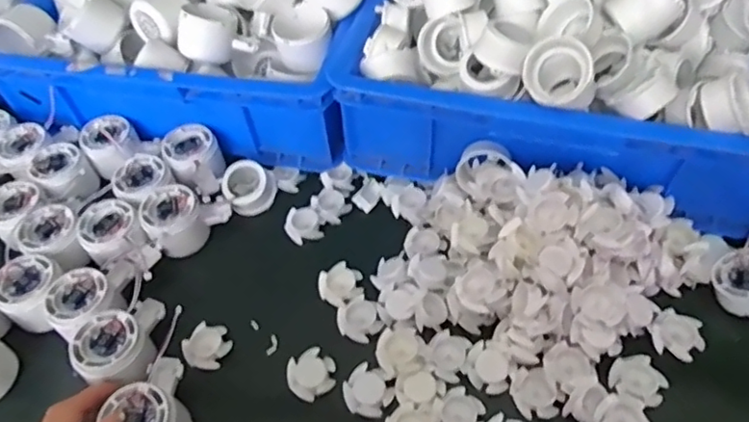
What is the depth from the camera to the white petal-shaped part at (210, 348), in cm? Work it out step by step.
Edge pixels: (181, 345), (232, 345)
Physical size across the line of sight ≈ 4.6 cm
Size in the image = 232 − 181 = 51 px
Focal length ≈ 570 px
Depth = focal length × physical size ÷ size in the image = 570 × 4.6 ÷ 51 = 51.4 cm
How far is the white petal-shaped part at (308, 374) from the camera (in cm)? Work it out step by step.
Edge pixels: (311, 347), (311, 402)
Physical size across the line of sight ≈ 4.7 cm
Size in the image = 402 − 347 = 55 px
Depth = focal length × physical size ÷ size in the image = 570 × 4.7 ÷ 55 = 48.7 cm
